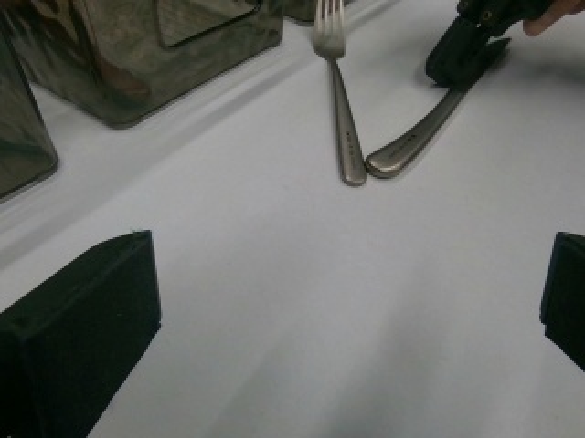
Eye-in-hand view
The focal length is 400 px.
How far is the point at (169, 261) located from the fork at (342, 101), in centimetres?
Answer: I'd say 14.5 cm.
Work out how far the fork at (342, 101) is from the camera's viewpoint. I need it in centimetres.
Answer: Around 24.3 cm.
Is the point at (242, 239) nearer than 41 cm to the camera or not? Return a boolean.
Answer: true
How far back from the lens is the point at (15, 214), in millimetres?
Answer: Around 171 mm.
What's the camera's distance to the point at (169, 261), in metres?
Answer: It's about 0.162 m away.
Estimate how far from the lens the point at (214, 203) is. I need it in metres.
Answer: Maybe 0.185 m.
